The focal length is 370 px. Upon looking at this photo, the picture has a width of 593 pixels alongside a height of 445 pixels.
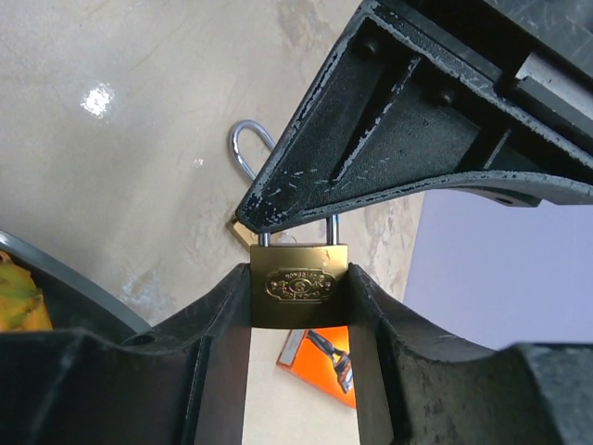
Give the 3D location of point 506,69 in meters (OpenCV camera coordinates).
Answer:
(0.062, -0.048, 0.110)

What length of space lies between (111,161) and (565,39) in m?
0.28

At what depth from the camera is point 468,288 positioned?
56.8cm

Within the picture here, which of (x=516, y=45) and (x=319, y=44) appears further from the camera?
(x=319, y=44)

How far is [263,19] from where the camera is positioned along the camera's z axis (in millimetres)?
391

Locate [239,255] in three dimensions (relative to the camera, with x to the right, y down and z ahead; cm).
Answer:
(-6.5, 2.7, 36.6)

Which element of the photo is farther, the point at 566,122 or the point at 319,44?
the point at 319,44

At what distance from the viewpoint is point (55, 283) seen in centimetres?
20.8

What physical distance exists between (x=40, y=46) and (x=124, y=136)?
0.07 metres

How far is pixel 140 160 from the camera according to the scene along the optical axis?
293 millimetres

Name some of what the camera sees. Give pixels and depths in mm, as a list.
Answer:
- brass padlock (298, 289): 134 mm

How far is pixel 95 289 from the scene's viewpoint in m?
0.21

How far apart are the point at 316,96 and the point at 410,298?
1.826ft

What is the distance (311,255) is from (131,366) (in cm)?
10.2

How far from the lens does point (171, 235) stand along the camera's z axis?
0.31 m

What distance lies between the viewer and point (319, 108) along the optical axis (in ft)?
0.40

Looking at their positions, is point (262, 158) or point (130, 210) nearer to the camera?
point (130, 210)

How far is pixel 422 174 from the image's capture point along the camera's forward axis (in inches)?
4.86
